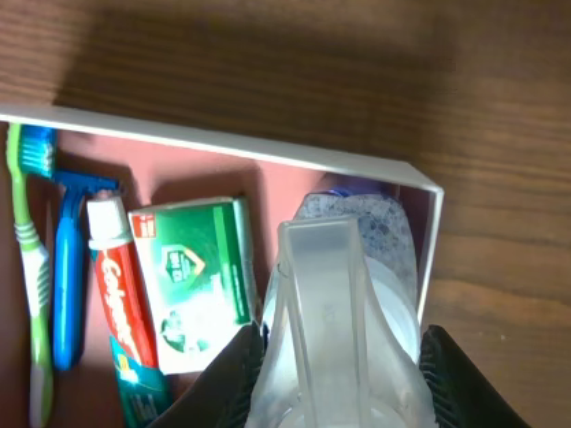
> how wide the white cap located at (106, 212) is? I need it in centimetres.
1.8 centimetres
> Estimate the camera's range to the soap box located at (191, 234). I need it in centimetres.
21.0 centimetres
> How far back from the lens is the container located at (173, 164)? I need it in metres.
0.232 metres
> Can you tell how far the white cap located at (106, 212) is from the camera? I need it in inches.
8.7 inches
